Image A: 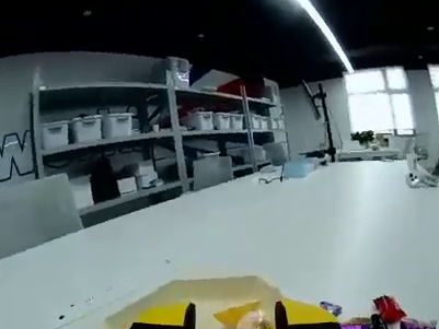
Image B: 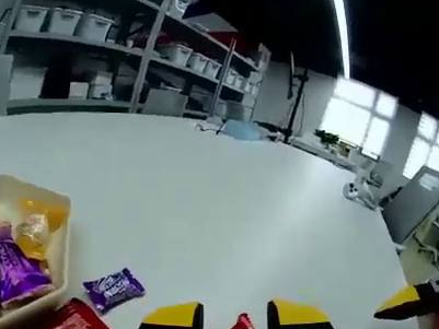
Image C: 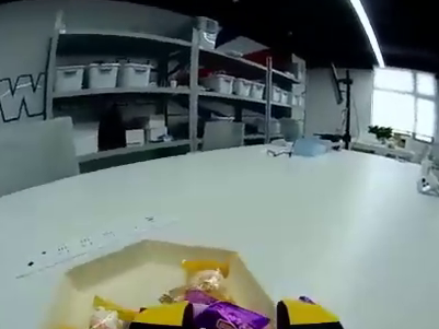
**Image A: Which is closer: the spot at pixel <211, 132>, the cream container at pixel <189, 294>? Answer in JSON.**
{"result": "cream container at pixel <189, 294>"}

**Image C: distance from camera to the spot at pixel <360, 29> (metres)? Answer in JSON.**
{"result_m": 2.98}

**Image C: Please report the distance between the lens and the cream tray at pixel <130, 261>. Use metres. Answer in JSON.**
{"result_m": 0.24}

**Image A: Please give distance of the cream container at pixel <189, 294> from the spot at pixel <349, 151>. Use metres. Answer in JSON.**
{"result_m": 3.28}

